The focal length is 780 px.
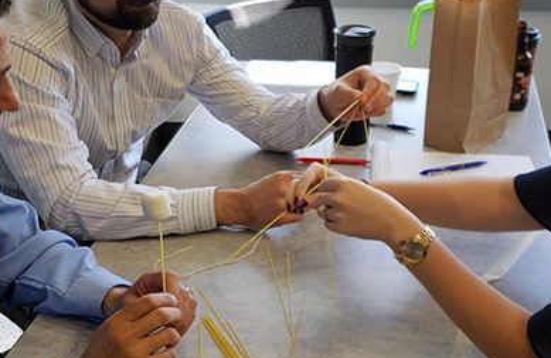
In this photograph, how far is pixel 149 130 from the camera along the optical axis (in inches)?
87.4

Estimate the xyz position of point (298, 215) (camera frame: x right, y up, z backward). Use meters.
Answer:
(0.05, -0.07, -1.58)

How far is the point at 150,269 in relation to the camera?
1.48 m

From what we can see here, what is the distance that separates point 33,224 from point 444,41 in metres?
1.00

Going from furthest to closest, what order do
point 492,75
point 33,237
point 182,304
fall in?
point 492,75
point 33,237
point 182,304

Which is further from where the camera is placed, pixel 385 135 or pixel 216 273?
pixel 385 135

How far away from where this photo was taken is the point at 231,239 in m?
1.57

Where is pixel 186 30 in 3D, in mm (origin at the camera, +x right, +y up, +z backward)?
(-240, 400, -2116)

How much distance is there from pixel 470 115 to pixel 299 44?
1132 mm

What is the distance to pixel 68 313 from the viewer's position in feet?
4.38

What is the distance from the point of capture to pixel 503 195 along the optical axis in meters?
1.58

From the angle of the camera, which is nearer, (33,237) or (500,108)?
(33,237)

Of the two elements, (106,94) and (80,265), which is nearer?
(80,265)

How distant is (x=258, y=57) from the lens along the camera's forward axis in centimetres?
282

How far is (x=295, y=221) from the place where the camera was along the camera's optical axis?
1594 mm

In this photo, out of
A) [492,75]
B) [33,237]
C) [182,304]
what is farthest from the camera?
[492,75]

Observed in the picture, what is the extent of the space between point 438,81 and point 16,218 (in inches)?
40.4

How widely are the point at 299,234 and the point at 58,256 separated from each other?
482mm

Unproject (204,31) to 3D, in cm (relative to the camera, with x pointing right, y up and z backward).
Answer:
(-19, 40, -215)

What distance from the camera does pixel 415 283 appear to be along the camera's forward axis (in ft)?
4.69

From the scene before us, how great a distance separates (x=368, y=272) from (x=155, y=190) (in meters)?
0.48

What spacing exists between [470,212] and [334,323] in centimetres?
44

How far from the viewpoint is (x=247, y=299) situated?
1.37 meters
